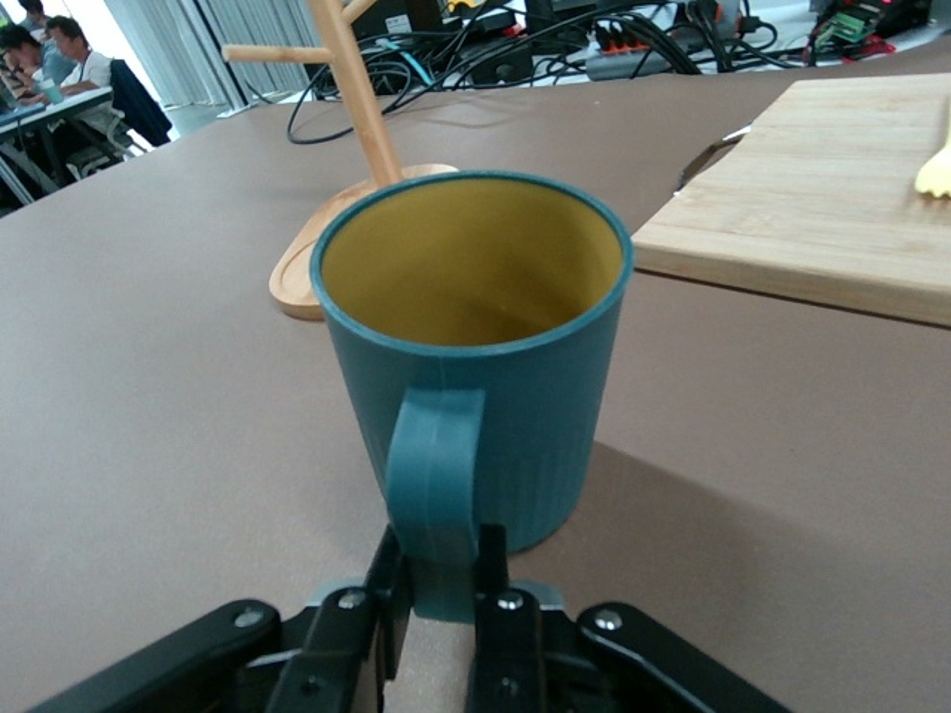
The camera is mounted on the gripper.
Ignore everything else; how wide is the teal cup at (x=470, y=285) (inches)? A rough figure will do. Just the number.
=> 3
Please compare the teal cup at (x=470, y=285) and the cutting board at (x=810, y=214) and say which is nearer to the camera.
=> teal cup
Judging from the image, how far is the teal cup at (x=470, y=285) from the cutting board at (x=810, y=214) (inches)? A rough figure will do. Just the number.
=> 7
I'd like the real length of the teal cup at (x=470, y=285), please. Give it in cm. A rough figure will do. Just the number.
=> 12
